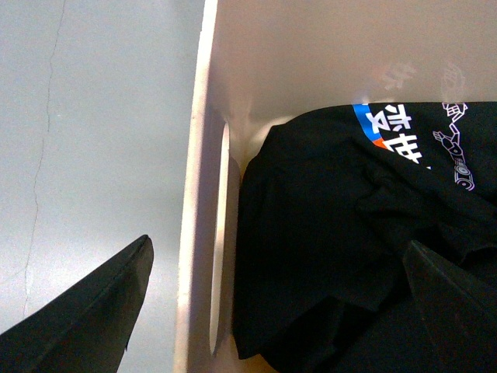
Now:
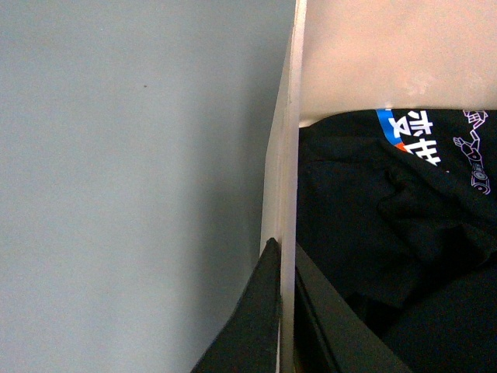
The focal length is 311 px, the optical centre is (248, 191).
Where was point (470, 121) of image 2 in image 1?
[449, 114]
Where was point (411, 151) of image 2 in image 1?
[390, 147]
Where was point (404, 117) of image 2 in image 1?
[381, 112]
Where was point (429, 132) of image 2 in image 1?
[408, 127]
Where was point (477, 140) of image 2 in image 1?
[457, 133]
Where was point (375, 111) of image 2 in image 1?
[352, 106]
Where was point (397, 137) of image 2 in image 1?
[376, 132]
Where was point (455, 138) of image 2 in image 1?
[435, 132]
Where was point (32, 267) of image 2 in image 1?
out of view
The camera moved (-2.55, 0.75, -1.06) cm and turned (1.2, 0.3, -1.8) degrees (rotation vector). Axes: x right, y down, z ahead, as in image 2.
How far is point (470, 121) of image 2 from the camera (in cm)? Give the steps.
In image 1: (449, 114)
Lens distortion: small
Without the rotation = (449, 114) rotated by (-1.2, -0.3, 1.8) degrees = (448, 127)
Parallax in x = 448 − 470 = -22 px
Pixels from centre = 448 − 248 = 200 px
Depth = (focal length × move right − pixels from centre × move ahead) ÷ parallax = (311 × (-2.55) − 200 × (-1.06)) ÷ (-22) = (-793.05 − (-212)) ÷ (-22) = -581.05 ÷ (-22) = 26.4 cm
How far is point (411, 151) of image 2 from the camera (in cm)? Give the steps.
In image 1: (390, 147)
Lens distortion: small
Without the rotation = (390, 147) rotated by (-1.2, -0.3, 1.8) degrees = (389, 158)
Parallax in x = 389 − 411 = -22 px
Pixels from centre = 389 − 248 = 141 px
Depth = (focal length × move right − pixels from centre × move ahead) ÷ parallax = (311 × (-2.55) − 141 × (-1.06)) ÷ (-22) = (-793.05 − (-149.46)) ÷ (-22) = -643.59 ÷ (-22) = 29.3 cm
